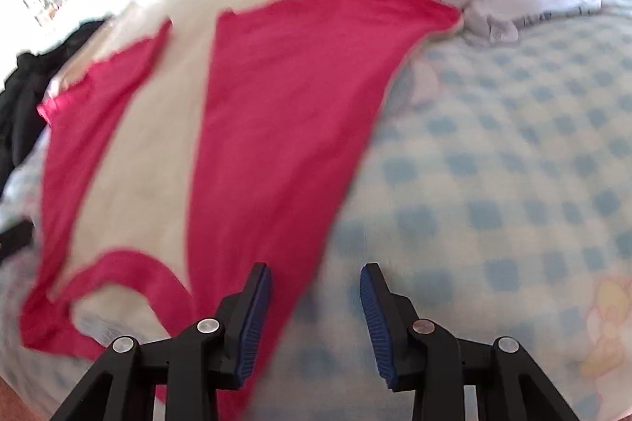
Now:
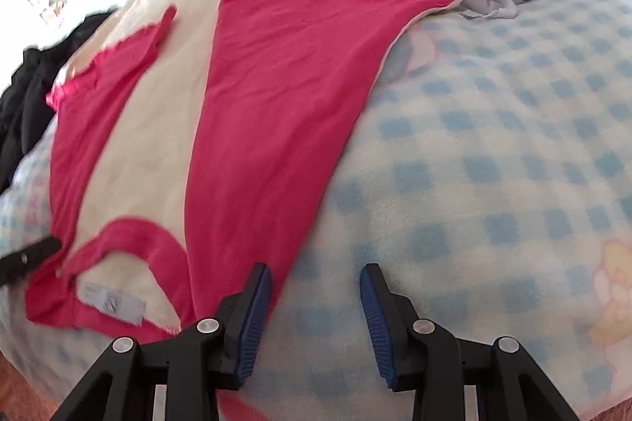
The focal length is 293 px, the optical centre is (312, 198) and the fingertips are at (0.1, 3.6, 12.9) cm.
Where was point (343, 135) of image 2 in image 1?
[346, 174]
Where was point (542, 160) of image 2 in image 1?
[542, 200]
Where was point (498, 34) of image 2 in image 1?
[500, 64]
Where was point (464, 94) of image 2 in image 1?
[468, 131]
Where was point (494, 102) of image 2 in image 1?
[497, 139]
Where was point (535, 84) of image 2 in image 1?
[537, 120]
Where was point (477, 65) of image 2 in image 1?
[481, 99]
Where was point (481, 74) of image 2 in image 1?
[484, 110]
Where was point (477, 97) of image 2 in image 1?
[480, 135]
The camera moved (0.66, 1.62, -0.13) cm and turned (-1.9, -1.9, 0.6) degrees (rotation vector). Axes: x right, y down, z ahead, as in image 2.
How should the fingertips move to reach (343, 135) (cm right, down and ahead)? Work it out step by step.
Match in image 1: (346, 174)
Lens distortion: small
With the camera's turn undone = (346, 174) rotated by (1.9, 1.9, -0.6) degrees = (356, 164)
Disparity in y = 164 − 135 = 29 px
Pixels from centre = 164 − 198 = -34 px
Depth = (focal length × move down − pixels from centre × move ahead) / disparity = (293 × 1.62 − (-34) × (-0.13)) / 29 = (474.66 − 4.42) / 29 = 470.24 / 29 = 16.2 cm
Right of the camera = (x − centre x) × depth / focal length = (343 − 312) × 16.2 / 293 = 1.7 cm
Down from the camera = (y − centre y) × depth / focal length = (135 − 198) × 16.2 / 293 = -3.5 cm
From the fingertips = (right, down, depth) − fingertips = (1.7, -3.5, 16.2) − (0.1, 3.6, 12.9) = (1.6, -7.1, 3.3) cm
Between the fingers? no
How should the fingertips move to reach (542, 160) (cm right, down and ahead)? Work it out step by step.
Match in image 1: (542, 200)
Lens distortion: too large to triangulate
Estimated depth ≈ 11.0 cm
Right of the camera ≈ 11.3 cm
Down from the camera ≈ -1.8 cm
From the fingertips = (right, down, depth) − fingertips = (11.3, -1.8, 11.0) − (0.1, 3.6, 12.9) = (11.2, -5.4, -1.9) cm
Between the fingers? no
